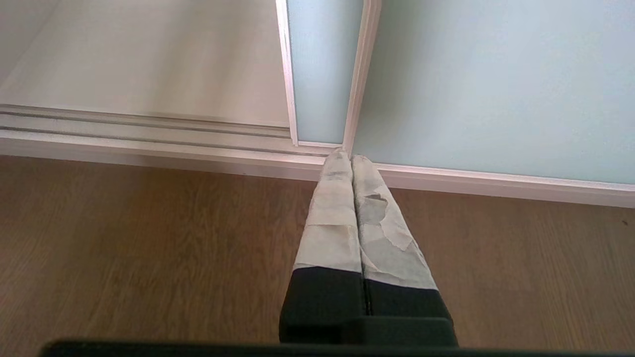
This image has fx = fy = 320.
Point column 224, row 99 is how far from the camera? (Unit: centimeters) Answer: 81.2 centimeters.
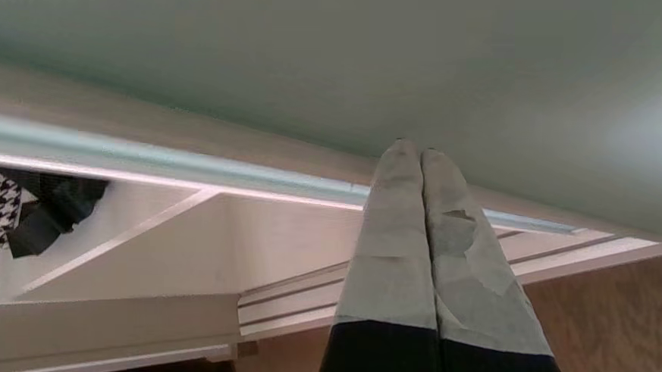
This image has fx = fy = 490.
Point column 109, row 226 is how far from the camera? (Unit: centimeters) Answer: 56.5 centimeters.
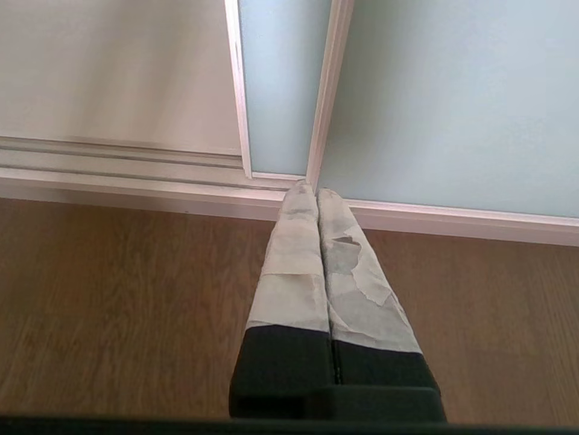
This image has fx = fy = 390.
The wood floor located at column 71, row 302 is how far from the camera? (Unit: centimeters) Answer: 71.0 centimeters.
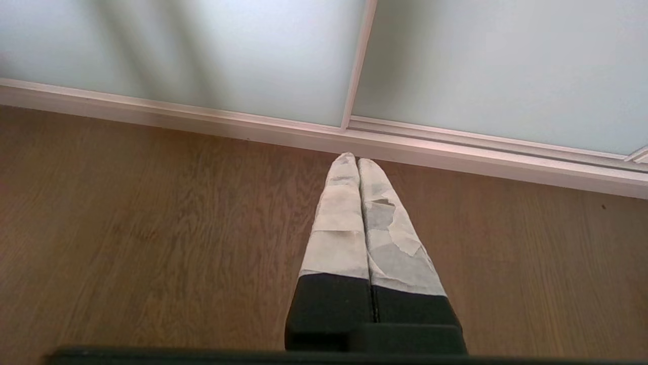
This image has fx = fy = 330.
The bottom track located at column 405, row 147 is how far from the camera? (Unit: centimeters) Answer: 80.8 centimeters.
